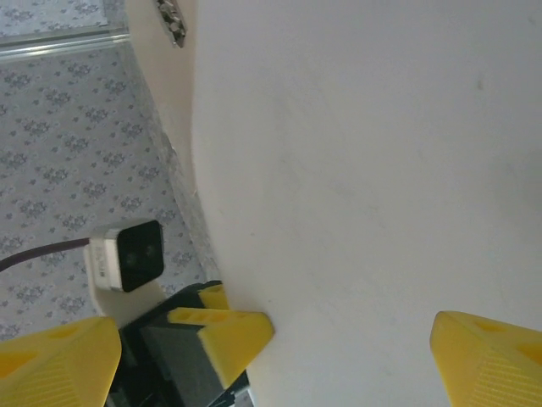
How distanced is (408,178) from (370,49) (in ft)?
0.20

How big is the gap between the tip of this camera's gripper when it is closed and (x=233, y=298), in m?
0.13

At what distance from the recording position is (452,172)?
13.0 cm

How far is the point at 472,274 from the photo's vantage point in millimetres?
139

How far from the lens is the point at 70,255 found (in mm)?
747

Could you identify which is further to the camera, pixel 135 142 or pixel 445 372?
pixel 135 142

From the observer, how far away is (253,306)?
0.21 m

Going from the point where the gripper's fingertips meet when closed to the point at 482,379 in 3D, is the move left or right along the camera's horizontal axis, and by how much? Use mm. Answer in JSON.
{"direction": "right", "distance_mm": 46}

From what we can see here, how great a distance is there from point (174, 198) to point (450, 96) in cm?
79.4

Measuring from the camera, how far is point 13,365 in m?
0.07

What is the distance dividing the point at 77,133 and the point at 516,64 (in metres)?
0.88

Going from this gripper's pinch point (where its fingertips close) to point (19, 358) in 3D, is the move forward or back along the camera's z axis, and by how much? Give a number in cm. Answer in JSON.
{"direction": "back", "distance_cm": 2.2}

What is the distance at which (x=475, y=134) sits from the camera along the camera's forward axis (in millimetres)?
117

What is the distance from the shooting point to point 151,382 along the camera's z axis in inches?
7.75

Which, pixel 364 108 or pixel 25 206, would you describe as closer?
pixel 364 108

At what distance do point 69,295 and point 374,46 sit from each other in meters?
0.83

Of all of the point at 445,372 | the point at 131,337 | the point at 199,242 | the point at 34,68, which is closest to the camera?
the point at 445,372

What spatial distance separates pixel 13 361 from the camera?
72mm

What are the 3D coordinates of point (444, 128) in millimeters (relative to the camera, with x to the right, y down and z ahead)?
(66, -29, 127)

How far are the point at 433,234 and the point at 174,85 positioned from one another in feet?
1.29

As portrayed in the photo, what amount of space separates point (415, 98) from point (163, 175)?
2.583ft

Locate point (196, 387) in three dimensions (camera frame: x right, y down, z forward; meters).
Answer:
(-0.041, 0.101, 0.181)

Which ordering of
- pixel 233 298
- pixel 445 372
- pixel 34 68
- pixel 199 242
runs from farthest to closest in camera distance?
pixel 34 68 > pixel 199 242 > pixel 233 298 > pixel 445 372

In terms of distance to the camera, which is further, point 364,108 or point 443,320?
point 364,108

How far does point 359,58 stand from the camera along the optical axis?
0.495 ft

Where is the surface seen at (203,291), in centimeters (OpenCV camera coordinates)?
(-4.9, 6.2, 23.4)

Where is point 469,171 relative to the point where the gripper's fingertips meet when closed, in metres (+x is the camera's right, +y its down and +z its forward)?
(0.074, -0.048, 0.031)
